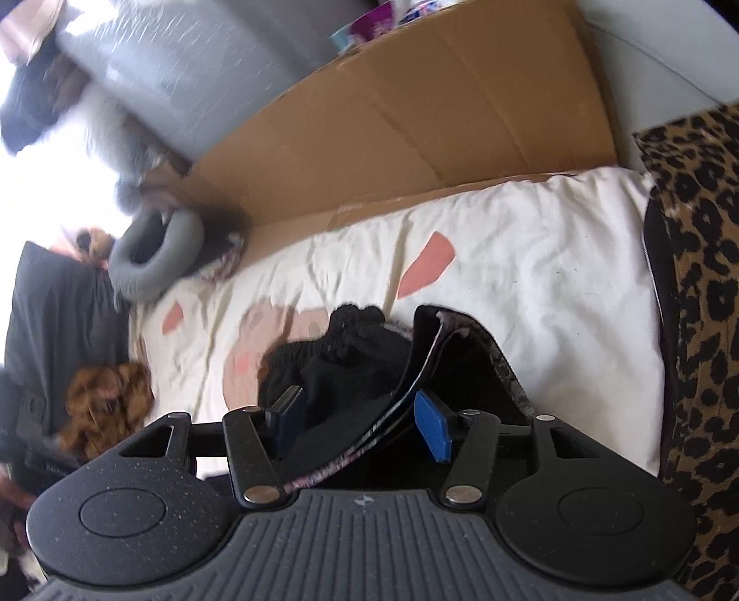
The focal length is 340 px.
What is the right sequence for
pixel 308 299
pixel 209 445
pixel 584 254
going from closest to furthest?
pixel 209 445
pixel 584 254
pixel 308 299

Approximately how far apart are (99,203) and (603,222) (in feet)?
3.658

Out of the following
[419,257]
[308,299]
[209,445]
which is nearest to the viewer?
[209,445]

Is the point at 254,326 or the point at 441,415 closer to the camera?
the point at 441,415

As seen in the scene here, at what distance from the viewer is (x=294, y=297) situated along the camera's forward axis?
18.83 inches

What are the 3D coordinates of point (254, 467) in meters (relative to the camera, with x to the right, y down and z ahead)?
(-0.023, 0.031, 0.064)

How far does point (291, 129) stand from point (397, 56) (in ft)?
0.769

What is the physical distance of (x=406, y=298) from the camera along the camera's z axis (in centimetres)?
35.5

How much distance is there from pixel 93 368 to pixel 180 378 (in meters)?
0.349

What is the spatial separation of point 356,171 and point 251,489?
1.560 feet

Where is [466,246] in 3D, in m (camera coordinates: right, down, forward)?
(0.102, -0.068, 0.333)

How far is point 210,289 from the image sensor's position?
0.672m

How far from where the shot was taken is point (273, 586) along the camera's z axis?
36mm

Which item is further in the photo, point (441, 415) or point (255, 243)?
point (255, 243)

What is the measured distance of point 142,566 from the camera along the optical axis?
3.4cm

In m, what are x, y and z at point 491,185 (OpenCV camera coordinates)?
(0.149, -0.152, 0.372)

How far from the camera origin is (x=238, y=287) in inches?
24.10

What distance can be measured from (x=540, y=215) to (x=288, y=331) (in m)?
0.331

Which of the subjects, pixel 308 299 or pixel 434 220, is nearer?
pixel 434 220

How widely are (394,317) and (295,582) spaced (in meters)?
0.317

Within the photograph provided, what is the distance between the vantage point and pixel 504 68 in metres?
0.227

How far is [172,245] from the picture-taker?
68.7 centimetres

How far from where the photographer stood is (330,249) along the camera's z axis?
482 mm
